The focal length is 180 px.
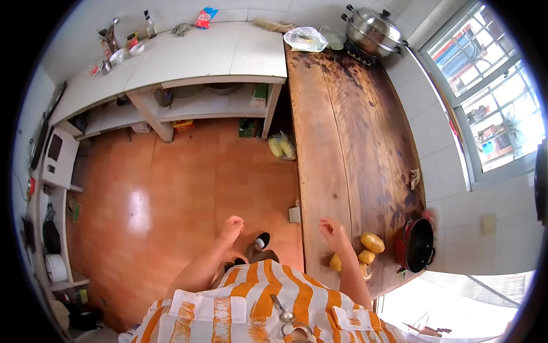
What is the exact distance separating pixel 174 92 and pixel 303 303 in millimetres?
1301

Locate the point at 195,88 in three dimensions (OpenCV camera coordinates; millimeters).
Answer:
(-586, -633, 945)

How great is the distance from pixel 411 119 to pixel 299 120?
0.741m

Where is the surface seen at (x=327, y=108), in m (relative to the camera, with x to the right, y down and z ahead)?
(0.195, -0.322, 0.701)

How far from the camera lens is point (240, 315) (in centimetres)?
15.2

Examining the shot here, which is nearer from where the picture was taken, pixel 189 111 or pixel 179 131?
pixel 189 111

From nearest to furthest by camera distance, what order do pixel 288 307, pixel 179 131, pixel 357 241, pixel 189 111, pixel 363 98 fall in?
pixel 288 307 → pixel 357 241 → pixel 363 98 → pixel 189 111 → pixel 179 131

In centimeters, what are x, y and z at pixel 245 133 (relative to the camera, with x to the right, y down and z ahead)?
(-27.7, -36.9, 126.6)

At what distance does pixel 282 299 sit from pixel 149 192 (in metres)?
1.423

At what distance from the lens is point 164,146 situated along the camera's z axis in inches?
48.01

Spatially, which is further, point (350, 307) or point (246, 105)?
point (246, 105)

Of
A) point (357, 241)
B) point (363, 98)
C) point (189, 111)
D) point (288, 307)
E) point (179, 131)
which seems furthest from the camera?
point (179, 131)

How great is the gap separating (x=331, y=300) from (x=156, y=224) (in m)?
1.367

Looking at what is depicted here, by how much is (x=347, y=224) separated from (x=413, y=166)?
56.2cm

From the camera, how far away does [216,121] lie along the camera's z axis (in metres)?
1.297

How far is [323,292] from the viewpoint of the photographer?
0.233 metres

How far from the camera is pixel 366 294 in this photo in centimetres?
34.0

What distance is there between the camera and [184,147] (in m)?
1.264

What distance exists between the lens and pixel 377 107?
2.569 feet

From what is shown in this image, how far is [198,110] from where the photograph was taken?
39.93 inches

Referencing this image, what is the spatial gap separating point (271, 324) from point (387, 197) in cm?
72.1

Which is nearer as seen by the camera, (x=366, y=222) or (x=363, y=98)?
(x=366, y=222)

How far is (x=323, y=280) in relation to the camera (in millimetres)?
554
